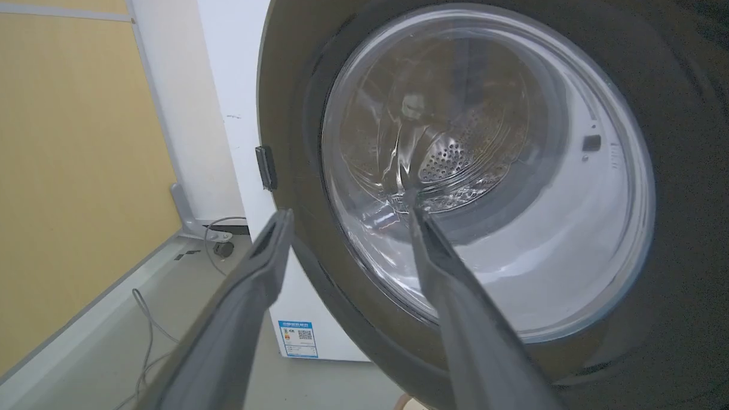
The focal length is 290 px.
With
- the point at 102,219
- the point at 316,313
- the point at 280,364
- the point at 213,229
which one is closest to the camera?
the point at 316,313

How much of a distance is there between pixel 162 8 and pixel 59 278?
0.781 meters

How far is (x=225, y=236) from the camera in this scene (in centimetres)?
105.2

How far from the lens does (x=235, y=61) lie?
14.30 inches

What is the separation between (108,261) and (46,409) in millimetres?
365

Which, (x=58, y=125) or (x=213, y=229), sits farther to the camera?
(x=213, y=229)

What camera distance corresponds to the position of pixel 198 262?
1.018m

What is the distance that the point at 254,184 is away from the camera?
439mm

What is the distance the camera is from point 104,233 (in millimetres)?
777

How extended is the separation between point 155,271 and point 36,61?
26.64 inches

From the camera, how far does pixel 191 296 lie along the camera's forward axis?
0.860m

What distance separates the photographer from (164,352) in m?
0.691

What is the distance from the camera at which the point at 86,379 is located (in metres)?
0.631

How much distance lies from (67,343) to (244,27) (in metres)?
0.911

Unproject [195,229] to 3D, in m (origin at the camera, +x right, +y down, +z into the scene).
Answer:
(-0.638, 0.094, 1.072)

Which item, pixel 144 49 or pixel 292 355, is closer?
pixel 292 355

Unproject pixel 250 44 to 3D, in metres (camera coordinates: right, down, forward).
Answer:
(-0.143, -0.201, 0.353)

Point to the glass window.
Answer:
(484, 172)
